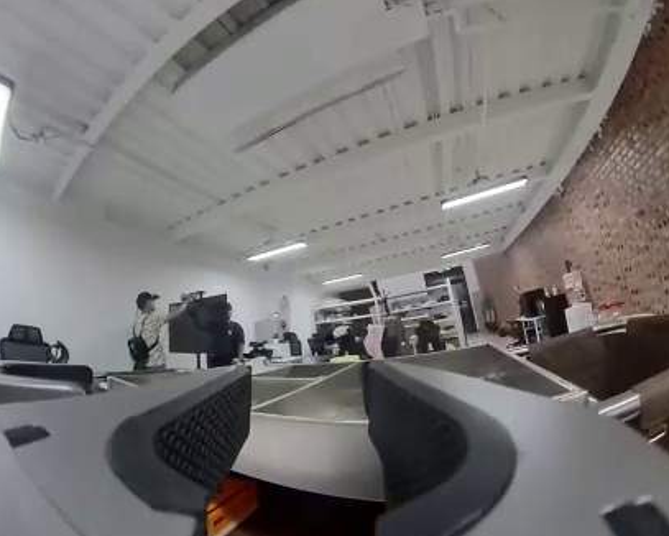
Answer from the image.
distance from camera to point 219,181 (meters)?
2.636 meters
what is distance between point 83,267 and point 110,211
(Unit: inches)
36.0 inches
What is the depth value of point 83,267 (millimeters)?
2271 millimeters
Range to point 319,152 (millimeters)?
2452 millimeters
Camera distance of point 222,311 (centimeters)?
307.5 centimeters
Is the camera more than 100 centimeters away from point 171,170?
Yes
